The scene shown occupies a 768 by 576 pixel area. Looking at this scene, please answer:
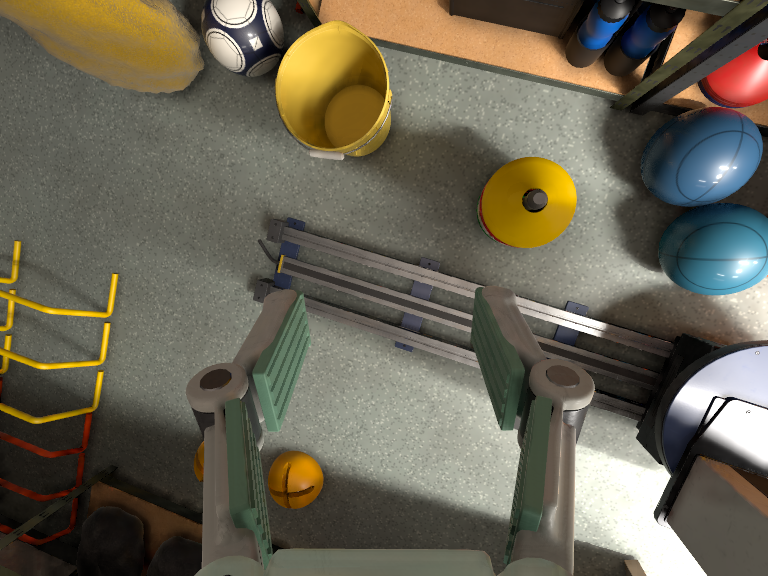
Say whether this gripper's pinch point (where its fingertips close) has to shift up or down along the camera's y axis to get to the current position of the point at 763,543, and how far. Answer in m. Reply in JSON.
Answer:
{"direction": "down", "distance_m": 0.435}

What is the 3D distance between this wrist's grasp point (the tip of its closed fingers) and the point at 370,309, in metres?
1.098

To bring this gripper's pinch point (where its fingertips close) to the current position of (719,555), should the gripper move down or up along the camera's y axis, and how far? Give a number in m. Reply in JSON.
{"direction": "down", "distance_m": 0.507}

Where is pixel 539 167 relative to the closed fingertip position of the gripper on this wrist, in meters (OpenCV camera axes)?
(0.350, -0.289, 0.730)

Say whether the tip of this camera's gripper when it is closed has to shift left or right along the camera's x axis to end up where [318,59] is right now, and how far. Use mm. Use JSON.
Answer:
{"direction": "left", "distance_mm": 170}

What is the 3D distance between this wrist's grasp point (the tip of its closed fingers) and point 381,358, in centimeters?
113.2

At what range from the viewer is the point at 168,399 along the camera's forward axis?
141.1 centimetres

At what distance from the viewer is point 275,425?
0.369 feet

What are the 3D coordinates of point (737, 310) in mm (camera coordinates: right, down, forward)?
(972, 62, 1051)

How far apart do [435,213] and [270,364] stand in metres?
1.093

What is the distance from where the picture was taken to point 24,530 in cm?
117.2

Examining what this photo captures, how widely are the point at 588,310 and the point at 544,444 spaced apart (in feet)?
3.876

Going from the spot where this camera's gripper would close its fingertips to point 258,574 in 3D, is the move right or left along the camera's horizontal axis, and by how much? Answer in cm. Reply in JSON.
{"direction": "left", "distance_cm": 2.2}

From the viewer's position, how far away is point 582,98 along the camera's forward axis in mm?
1046

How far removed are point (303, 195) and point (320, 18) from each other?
0.484 metres

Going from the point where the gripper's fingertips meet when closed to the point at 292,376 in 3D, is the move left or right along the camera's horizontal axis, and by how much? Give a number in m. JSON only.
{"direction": "left", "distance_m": 0.032}

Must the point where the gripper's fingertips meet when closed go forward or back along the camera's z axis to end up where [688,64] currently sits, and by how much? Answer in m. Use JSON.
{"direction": "forward", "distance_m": 0.648}

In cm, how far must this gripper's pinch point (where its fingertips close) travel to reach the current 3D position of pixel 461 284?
102.1

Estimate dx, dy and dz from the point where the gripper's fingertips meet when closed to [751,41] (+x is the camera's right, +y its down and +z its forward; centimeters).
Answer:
(61.2, -42.7, 50.3)

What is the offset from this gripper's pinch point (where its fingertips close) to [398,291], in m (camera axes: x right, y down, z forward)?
(0.043, -0.005, 1.047)
